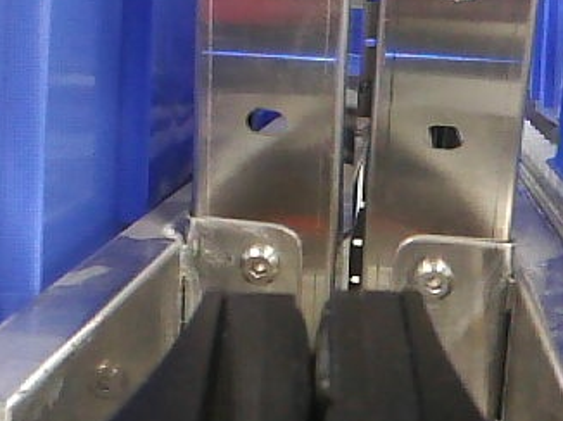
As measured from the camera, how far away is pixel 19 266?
0.256m

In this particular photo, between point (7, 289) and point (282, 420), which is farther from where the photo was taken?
point (7, 289)

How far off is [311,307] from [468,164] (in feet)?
0.268

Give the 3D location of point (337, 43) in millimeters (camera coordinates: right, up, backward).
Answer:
(17, 51, -259)

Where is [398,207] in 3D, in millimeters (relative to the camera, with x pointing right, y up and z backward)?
(39, 1, -284)

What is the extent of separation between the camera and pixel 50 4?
0.236 meters

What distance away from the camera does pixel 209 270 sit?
0.295 m

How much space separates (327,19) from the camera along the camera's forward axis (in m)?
0.256

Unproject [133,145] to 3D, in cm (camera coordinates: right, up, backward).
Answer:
(-5.9, 2.6, -34.3)

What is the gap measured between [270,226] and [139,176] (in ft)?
0.284

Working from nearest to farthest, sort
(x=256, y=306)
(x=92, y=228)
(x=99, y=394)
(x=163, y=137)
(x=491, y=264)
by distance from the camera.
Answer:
1. (x=256, y=306)
2. (x=99, y=394)
3. (x=491, y=264)
4. (x=92, y=228)
5. (x=163, y=137)

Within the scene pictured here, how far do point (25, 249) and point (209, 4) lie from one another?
92 millimetres

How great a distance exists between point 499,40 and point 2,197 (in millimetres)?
156

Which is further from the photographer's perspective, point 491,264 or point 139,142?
point 139,142

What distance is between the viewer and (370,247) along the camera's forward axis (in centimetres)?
29.2

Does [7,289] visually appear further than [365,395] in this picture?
Yes

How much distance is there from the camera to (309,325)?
0.341 metres

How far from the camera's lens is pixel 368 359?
0.096 metres

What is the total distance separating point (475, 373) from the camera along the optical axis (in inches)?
11.88

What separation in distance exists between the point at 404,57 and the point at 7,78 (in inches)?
4.67

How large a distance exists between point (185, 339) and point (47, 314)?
0.155m

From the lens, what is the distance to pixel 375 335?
0.330 ft

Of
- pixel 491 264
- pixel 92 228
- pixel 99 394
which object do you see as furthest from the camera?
pixel 92 228
